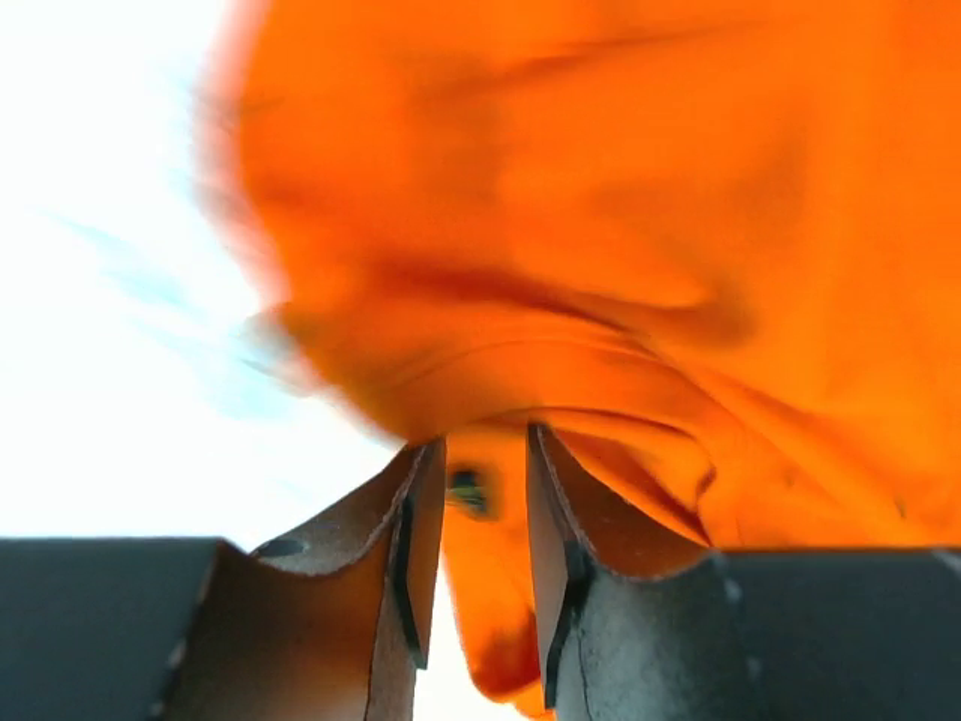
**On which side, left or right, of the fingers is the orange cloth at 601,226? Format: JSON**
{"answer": "right"}

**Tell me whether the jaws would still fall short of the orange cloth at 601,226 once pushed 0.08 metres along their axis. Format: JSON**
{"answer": false}

